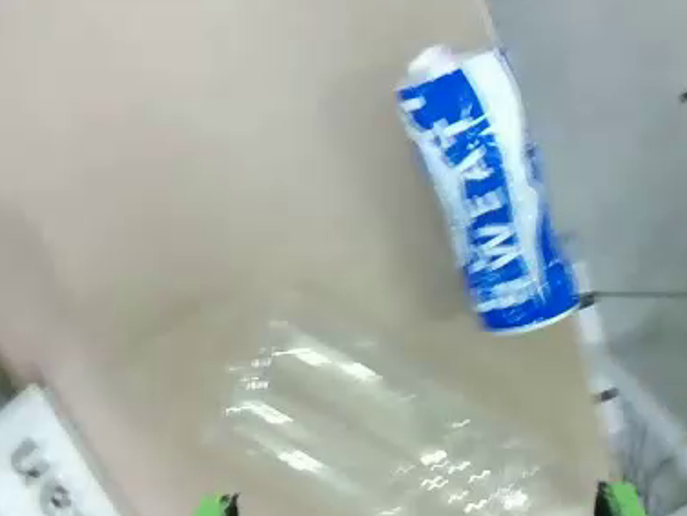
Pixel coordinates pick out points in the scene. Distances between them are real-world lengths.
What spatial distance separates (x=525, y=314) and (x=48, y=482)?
256 mm

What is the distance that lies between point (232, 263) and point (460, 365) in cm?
13.0

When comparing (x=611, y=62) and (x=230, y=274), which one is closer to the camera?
(x=230, y=274)

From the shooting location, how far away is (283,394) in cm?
34.1

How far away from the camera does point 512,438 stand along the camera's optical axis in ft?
1.165

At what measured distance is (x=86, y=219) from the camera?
0.315 meters

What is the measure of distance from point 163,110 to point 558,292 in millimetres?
204

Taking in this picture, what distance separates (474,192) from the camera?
279 millimetres

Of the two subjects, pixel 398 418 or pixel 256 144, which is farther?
pixel 398 418

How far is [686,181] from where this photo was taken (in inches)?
48.16

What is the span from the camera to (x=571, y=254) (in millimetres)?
1247

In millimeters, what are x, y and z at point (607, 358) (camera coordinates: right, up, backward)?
(548, -204, -1280)

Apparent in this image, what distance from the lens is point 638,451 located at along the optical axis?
1343 millimetres

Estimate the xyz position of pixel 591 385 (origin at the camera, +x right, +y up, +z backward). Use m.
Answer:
(0.140, -0.071, -0.350)

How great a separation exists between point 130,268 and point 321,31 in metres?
0.149

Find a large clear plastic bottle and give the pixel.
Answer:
(405, 449)

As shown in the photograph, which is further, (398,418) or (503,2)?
(503,2)

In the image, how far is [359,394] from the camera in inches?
13.50
